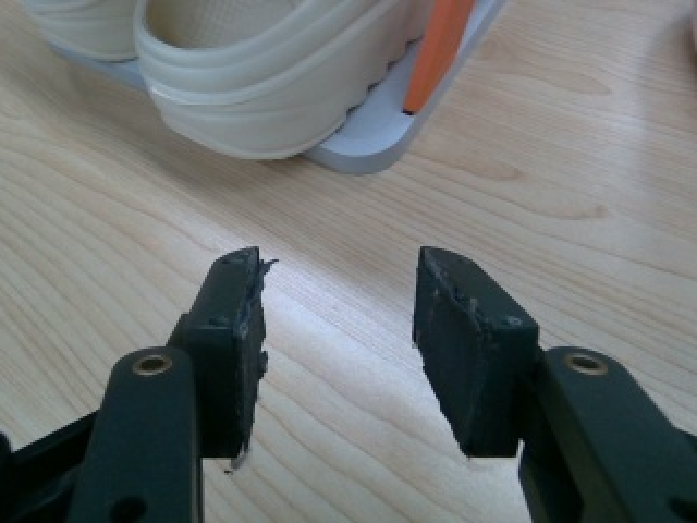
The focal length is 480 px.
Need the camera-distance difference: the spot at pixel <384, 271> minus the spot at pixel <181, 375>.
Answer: 120mm
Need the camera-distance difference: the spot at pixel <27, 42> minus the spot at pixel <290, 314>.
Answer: 95mm
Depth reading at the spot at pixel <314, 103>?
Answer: 179mm
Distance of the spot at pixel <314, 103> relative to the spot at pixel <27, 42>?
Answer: 225mm
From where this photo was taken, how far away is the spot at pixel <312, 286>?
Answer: 185mm
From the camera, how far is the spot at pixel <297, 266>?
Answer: 190mm
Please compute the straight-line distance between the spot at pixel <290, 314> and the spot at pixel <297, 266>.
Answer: 20mm
